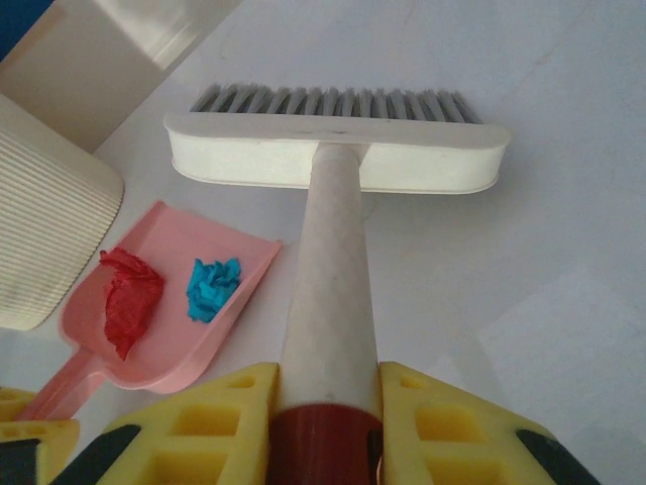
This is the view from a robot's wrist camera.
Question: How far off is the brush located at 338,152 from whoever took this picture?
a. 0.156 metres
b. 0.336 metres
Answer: a. 0.156 metres

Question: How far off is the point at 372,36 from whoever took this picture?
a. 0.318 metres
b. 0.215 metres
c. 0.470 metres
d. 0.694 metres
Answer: a. 0.318 metres

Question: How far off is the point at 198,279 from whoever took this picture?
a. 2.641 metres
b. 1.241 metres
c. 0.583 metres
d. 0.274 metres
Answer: d. 0.274 metres

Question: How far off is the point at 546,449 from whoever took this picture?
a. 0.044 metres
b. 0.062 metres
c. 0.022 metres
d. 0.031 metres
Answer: b. 0.062 metres

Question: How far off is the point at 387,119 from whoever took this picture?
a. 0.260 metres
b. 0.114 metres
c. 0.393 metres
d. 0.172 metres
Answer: d. 0.172 metres

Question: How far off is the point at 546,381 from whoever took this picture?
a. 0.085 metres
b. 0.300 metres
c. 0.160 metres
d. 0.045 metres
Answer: c. 0.160 metres

